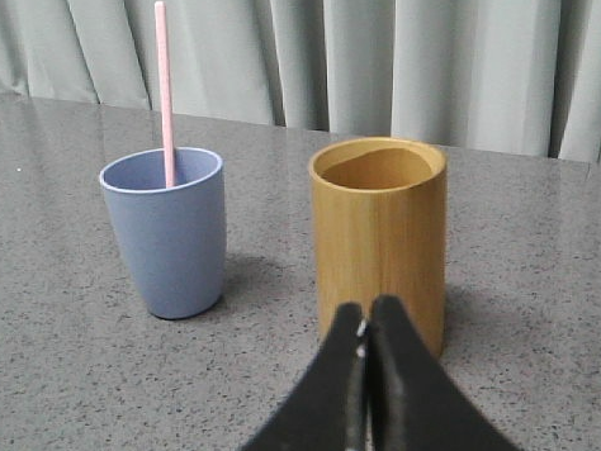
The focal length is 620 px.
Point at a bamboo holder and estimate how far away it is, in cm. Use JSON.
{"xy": [389, 172], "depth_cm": 39.8}
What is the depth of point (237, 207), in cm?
60.3
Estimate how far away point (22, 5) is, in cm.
89.5
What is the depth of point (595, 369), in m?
0.384
